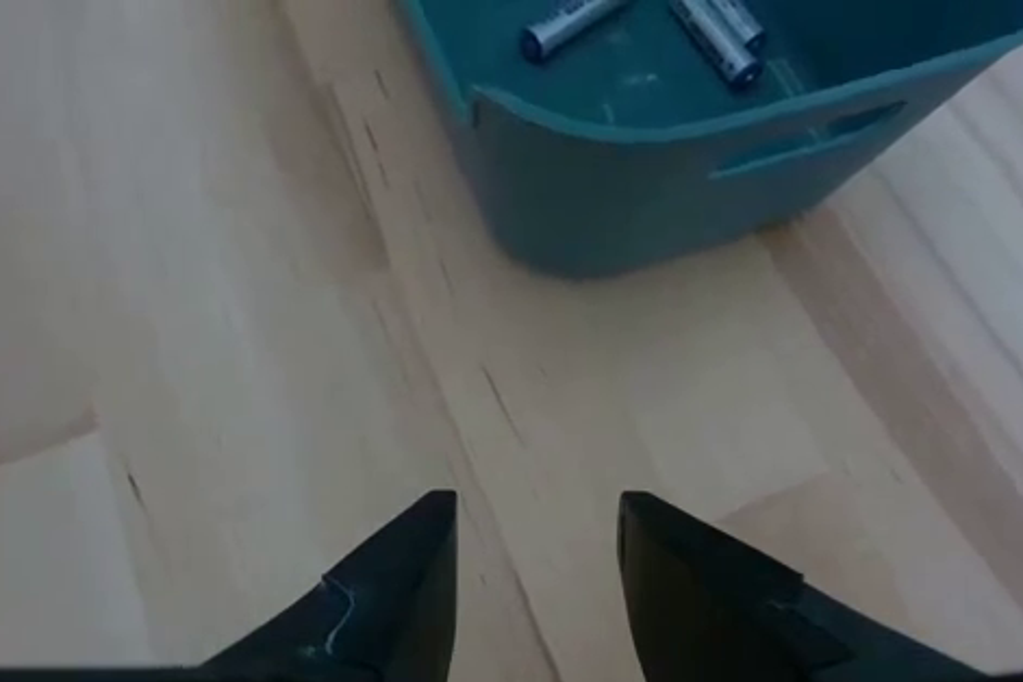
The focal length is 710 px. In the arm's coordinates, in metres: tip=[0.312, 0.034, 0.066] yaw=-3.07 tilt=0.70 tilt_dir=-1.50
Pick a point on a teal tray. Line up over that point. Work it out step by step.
Teal tray: pixel (630, 163)
Spot straight below the gripper: (508, 568)
Gap right in the image ≈ 0.022 m
Gap up in the image ≈ 0.072 m
Image right, in the arm's axes = (cos(yaw), sin(yaw)) = (cos(-3.07), sin(-3.07)) = (-0.997, -0.072)
Image up, in the arm's axes = (-sin(yaw), cos(yaw)) = (0.072, -0.997)
Move = gap right × image right + gap up × image up = 0.022 × (-0.997, -0.072) + 0.072 × (0.072, -0.997) = (-0.017, -0.073) m
New position = tip + move = (0.312, 0.034) + (-0.017, -0.073) = (0.295, -0.039) m
Length of the move = √((-0.017)² + (-0.073)²) = 0.075 m
Lined up already (within 0.02 m)? 0.075 ≥ 0.02, so no
